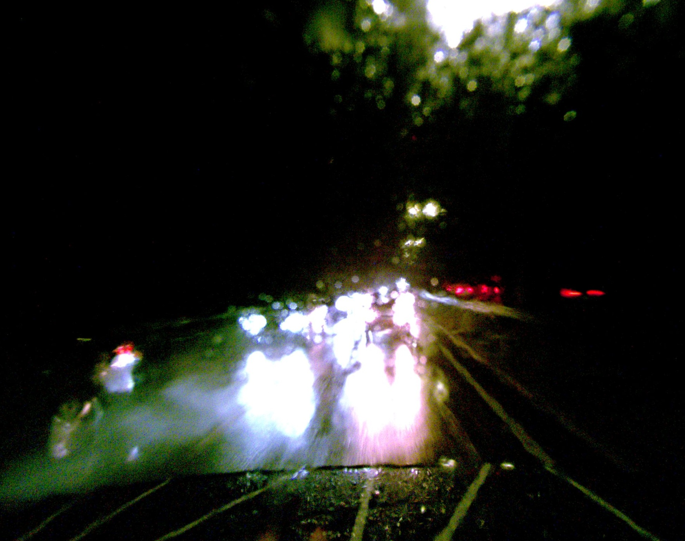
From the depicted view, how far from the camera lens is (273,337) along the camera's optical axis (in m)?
10.4

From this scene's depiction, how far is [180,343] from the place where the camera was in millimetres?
13988

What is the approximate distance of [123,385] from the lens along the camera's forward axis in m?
3.14

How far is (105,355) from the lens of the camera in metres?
3.16

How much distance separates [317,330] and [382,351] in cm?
264

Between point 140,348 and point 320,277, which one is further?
point 320,277

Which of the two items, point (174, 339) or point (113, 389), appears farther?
point (174, 339)

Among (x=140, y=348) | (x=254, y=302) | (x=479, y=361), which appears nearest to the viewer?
(x=140, y=348)

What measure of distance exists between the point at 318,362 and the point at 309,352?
56.0 inches

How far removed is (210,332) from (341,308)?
788cm

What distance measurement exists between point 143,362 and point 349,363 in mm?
4864

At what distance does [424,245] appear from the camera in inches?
1512

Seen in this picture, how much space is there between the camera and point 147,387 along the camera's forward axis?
3.30 metres

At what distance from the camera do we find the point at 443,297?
2307 cm

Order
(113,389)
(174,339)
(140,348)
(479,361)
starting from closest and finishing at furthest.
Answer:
1. (113,389)
2. (140,348)
3. (479,361)
4. (174,339)

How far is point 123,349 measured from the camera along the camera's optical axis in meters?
3.43

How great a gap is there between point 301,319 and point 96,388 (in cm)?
807

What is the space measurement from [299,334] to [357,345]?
185cm

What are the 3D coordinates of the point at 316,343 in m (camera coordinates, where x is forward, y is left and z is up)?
(10.87, 0.78, -2.34)

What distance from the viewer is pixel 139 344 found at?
3459mm

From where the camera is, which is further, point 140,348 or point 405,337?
point 405,337

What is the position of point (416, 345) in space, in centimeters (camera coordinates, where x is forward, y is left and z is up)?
(939, -214, -212)

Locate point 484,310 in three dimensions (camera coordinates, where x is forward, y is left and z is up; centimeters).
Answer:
(1134, -499, -136)
